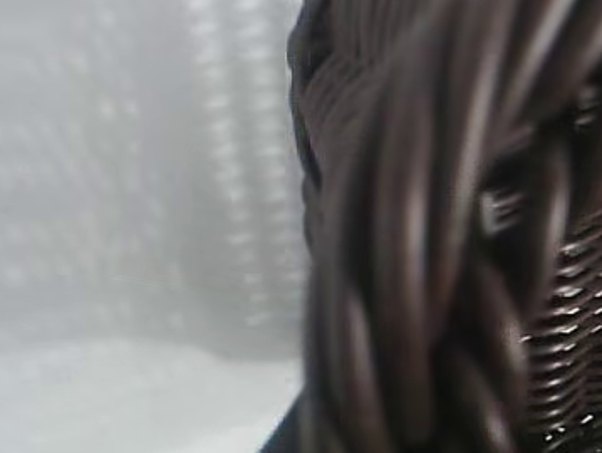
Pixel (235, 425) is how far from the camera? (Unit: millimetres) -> 222
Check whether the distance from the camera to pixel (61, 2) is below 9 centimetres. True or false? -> false
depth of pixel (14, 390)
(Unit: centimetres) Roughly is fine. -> 20
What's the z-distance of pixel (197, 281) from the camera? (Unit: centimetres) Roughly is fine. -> 20
